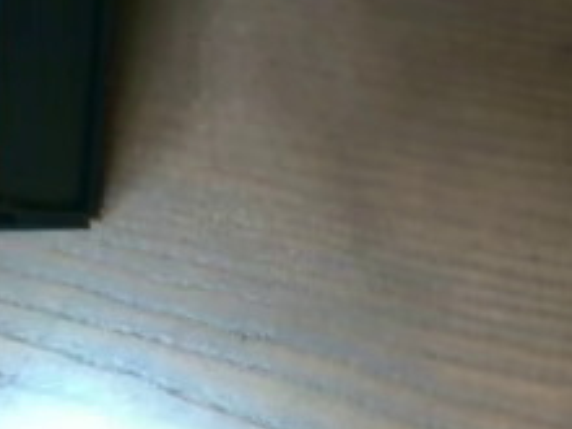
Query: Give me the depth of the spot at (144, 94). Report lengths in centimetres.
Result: 23.7 cm
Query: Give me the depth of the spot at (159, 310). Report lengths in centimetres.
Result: 23.6 cm
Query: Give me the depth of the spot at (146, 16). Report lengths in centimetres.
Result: 23.8 cm
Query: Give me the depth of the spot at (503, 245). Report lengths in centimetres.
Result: 23.2 cm
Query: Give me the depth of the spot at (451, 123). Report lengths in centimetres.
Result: 23.3 cm
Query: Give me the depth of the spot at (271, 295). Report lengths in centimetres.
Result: 23.4 cm
